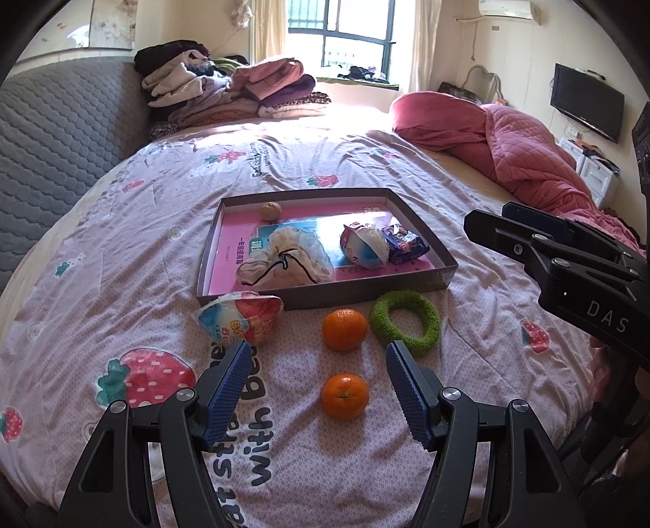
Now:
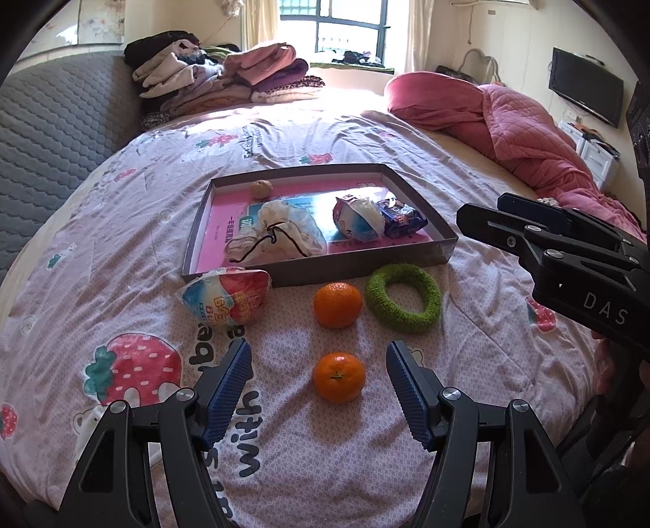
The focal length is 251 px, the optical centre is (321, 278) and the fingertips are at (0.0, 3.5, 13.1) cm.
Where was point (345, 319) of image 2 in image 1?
[351, 342]
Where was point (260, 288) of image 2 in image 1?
[273, 312]
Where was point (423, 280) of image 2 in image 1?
[423, 306]
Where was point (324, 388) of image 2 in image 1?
[331, 406]
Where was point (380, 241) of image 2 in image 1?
[384, 268]
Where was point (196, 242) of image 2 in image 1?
[208, 262]
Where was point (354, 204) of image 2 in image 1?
[361, 233]
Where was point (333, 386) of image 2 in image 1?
[339, 404]
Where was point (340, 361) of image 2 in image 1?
[347, 381]
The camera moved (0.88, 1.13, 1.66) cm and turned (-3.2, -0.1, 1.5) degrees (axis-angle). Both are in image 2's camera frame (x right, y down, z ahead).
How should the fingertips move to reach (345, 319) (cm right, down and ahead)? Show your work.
Same point in image 1: (351, 342)
Lens distortion: small
With the camera's turn undone = (351, 342) rotated by (3.2, 0.1, -1.5) degrees = (353, 326)
Shift in x = 353 − 345 = 8 px, too small to triangulate
Estimated depth ≈ 20.3 cm
Right of the camera = (x − centre x) × depth / focal length = (345 − 321) × 20.3 / 251 = 1.9 cm
Down from the camera = (y − centre y) × depth / focal length = (319 − 278) × 20.3 / 251 = 3.3 cm
From the fingertips = (right, down, depth) − fingertips = (1.9, 3.3, 20.3) − (0.0, 3.5, 13.1) = (1.9, -0.2, 7.2) cm
Between the fingers? no
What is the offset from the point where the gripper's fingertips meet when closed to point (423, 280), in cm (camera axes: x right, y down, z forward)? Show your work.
Same point in image 1: (423, 306)
Lens distortion: small
With the camera's turn undone = (423, 306) rotated by (3.2, 0.1, -1.5) degrees = (424, 289)
Shift in y = 289 − 280 = 9 px, too small to triangulate
Estimated depth ≈ 23.7 cm
Right of the camera ≈ 10.2 cm
Down from the camera ≈ 0.2 cm
From the fingertips = (right, down, depth) − fingertips = (10.2, 0.2, 23.7) − (0.0, 3.5, 13.1) = (10.2, -3.3, 10.6) cm
Between the fingers? no
